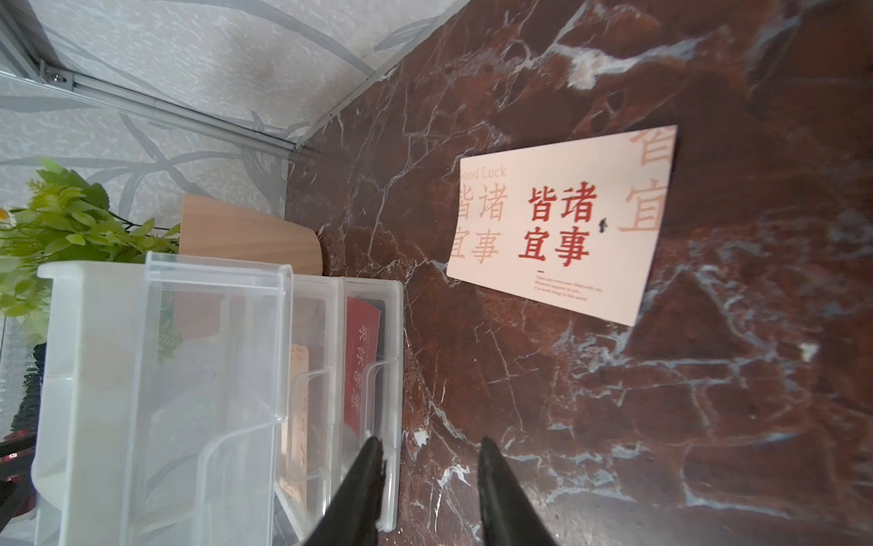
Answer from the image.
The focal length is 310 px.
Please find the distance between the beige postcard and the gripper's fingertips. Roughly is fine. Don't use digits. One hundred fifty-seven millimetres.
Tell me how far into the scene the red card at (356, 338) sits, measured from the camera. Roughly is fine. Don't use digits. Three hundred one millimetres.
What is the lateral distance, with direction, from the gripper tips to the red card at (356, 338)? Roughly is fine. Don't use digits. Seventy-one millimetres to the left.
